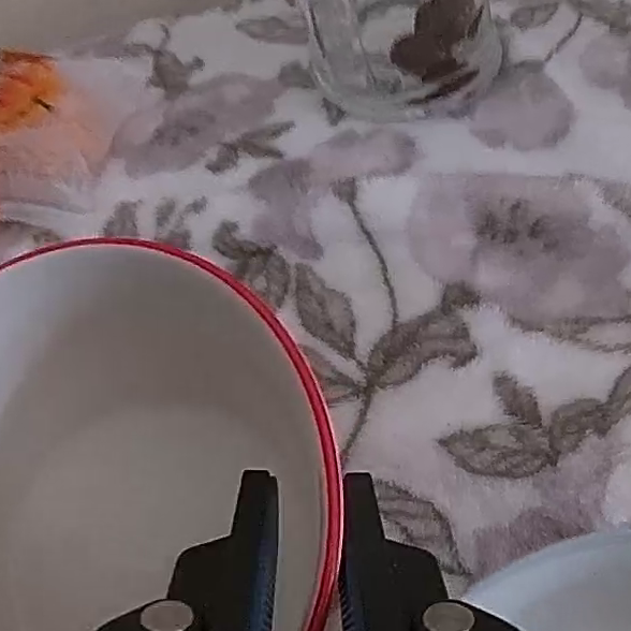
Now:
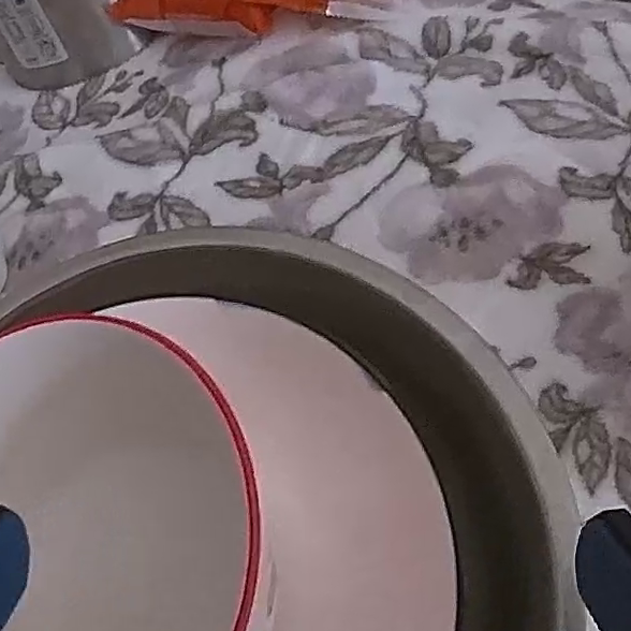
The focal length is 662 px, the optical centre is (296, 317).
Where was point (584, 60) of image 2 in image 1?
[320, 252]
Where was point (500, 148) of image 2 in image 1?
hidden
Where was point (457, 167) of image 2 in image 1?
hidden
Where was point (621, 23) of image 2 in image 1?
[383, 176]
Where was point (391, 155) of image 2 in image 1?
hidden
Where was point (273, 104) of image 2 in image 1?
out of view
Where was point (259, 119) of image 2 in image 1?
out of view
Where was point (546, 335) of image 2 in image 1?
out of view
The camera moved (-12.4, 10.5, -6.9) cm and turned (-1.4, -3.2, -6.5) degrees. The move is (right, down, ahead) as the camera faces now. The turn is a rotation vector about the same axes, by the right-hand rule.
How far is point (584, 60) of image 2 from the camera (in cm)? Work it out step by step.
Same point in image 1: (320, 252)
Lens distortion: too large to triangulate
Depth by eye ≈ 29.8 cm
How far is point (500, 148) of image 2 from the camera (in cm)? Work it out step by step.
Same point in image 1: hidden, so can't triangulate
Depth by eye ≈ 28.0 cm
